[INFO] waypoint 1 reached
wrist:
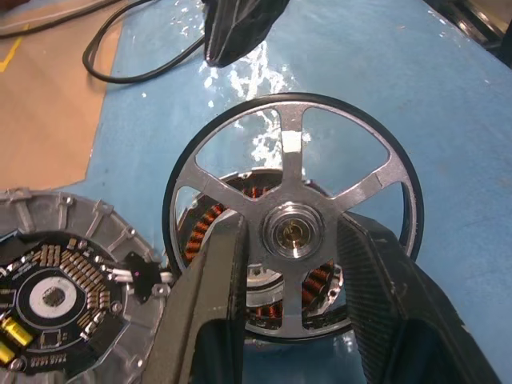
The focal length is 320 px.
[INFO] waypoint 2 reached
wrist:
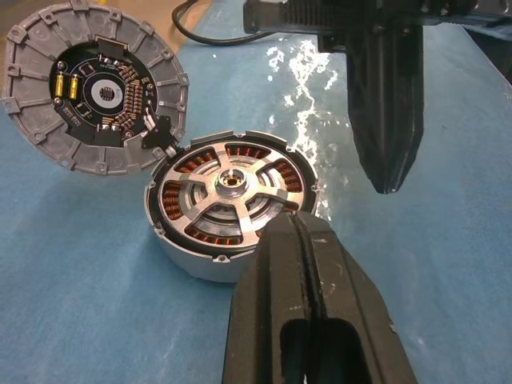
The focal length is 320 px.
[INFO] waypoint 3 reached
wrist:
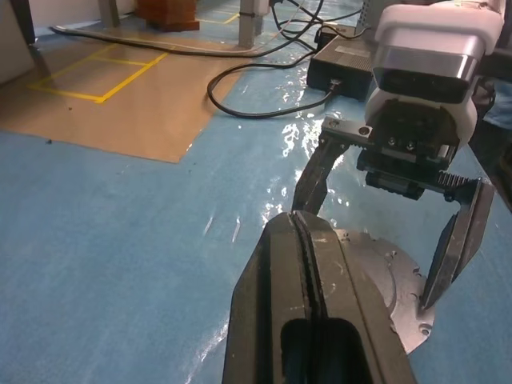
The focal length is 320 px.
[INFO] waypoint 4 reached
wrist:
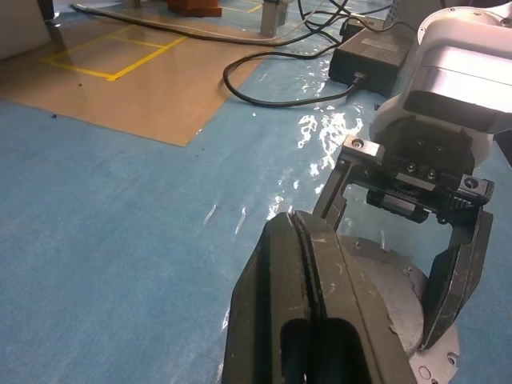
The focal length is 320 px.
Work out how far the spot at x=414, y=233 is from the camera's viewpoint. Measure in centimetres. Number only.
25.4
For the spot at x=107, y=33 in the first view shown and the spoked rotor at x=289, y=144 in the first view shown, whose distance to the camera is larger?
spot at x=107, y=33 in the first view shown
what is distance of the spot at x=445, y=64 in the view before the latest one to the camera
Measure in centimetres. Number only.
13.0
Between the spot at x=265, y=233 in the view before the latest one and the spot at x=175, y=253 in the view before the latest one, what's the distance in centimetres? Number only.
18.0
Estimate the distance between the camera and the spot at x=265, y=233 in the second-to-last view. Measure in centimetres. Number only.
8.3
